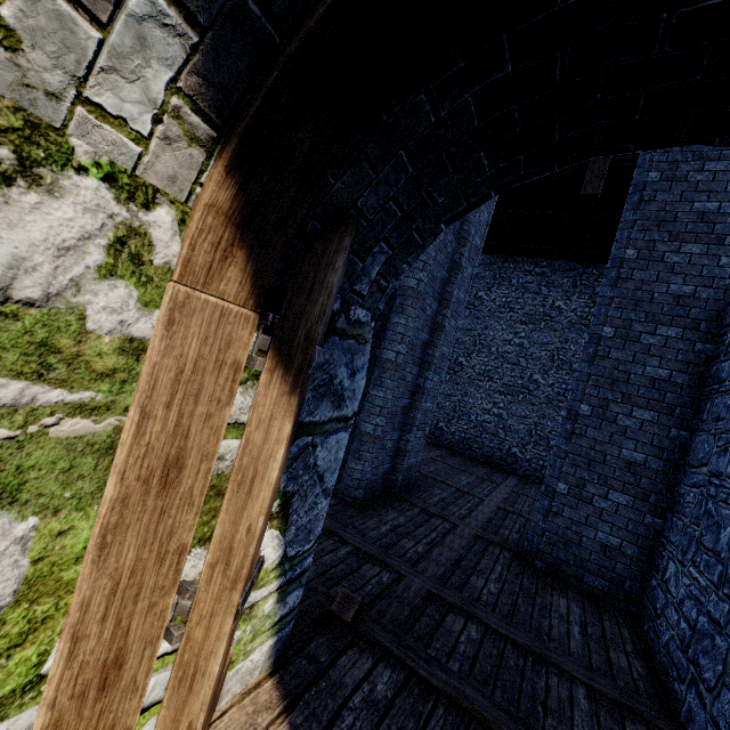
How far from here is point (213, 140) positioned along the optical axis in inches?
46.3

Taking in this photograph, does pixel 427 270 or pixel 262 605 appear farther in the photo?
pixel 427 270

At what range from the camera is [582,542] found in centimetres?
645

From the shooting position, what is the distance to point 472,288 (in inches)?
730

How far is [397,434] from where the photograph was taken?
320 inches

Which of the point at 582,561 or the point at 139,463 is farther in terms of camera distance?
the point at 582,561

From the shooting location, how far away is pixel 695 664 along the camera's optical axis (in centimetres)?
384

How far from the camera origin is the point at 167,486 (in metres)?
1.39

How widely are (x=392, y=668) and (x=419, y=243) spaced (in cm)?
302

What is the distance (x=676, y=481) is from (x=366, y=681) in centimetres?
611

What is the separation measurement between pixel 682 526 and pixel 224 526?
645cm

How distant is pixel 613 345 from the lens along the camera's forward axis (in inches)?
263

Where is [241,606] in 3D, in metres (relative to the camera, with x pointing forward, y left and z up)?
(1.63, 0.55, -1.08)

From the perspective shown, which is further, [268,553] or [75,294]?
[268,553]

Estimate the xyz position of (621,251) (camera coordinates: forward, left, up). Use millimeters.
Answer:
(6871, -4821, 2136)

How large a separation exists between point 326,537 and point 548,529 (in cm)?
417

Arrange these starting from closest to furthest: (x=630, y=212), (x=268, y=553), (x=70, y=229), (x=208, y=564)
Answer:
(x=70, y=229) → (x=208, y=564) → (x=268, y=553) → (x=630, y=212)

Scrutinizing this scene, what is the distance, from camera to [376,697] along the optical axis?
7.88 ft

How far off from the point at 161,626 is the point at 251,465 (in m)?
0.75

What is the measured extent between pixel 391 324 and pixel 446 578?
443 cm

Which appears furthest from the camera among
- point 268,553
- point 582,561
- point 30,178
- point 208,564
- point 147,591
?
point 582,561

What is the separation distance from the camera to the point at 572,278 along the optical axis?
54.0 feet

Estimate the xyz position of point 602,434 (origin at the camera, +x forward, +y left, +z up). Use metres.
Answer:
(6.55, -4.27, -1.24)
